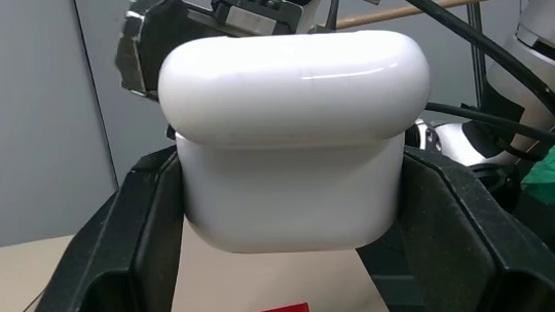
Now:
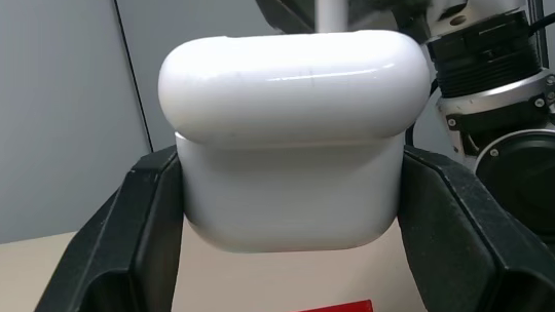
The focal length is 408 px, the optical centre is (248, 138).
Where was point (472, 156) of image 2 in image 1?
hidden
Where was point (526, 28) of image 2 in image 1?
moved
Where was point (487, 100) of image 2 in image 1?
hidden
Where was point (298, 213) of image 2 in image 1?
moved
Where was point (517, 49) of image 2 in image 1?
hidden
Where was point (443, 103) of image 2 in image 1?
hidden
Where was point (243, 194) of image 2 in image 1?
moved
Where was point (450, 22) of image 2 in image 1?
hidden
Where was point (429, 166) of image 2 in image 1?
on the gripper
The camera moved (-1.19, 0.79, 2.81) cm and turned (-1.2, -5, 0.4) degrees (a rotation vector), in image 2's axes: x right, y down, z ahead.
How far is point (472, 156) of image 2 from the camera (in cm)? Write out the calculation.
In image 1: hidden, so can't triangulate
Depth ≈ 26.1 cm
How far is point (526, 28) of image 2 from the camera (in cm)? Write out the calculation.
In image 1: it moved, so can't triangulate
Depth ≈ 23.8 cm
